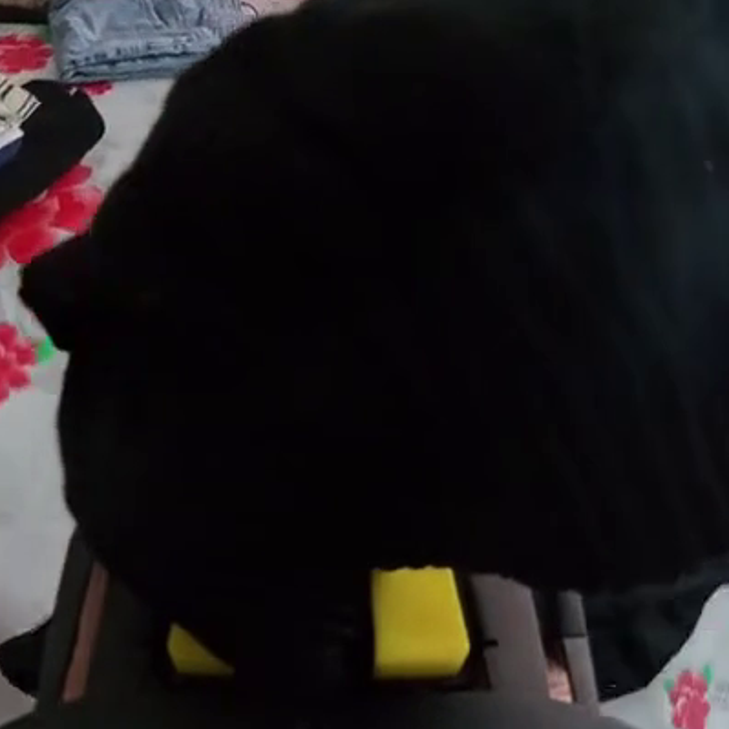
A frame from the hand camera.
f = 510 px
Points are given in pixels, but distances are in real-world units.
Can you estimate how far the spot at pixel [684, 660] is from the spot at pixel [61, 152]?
93.3 cm
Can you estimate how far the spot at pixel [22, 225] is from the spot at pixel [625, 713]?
83.5 cm
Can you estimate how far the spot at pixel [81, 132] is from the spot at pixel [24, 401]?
32.8 cm
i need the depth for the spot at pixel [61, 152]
48.8 cm
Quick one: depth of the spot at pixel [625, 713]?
42.9 cm
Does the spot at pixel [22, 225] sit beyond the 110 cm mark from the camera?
no
